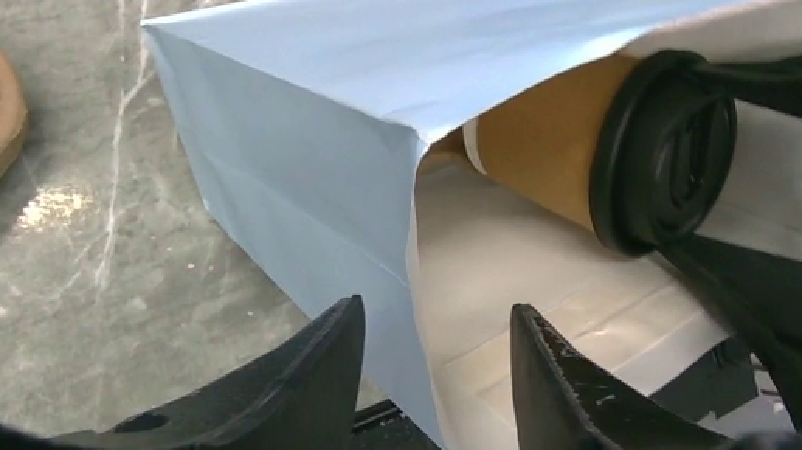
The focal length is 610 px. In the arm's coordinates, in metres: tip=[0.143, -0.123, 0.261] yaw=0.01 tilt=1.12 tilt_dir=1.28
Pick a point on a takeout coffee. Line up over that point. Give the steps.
Takeout coffee: at (563, 162)
Going straight down, the gripper lands at: (236, 323)
Error right in the picture ≈ 0.084 m
Error up in the picture ≈ 0.063 m
Picture right, in the arm's axes = (cos(yaw), sin(yaw)) = (cos(0.01), sin(0.01)) = (1.000, 0.010)
Picture up, in the arm's axes = (-sin(yaw), cos(yaw)) = (-0.010, 1.000)
Move = error right * picture right + error up * picture up = 0.084 * (1.000, 0.010) + 0.063 * (-0.010, 1.000) = (0.083, 0.064) m
Goal = tip + move = (0.143, -0.123) + (0.083, 0.064) = (0.226, -0.059) m
Length of the move = sqrt(0.083^2 + 0.064^2) = 0.105 m
Lined up before moving (within 0.02 m)? 0.105 >= 0.02, so no
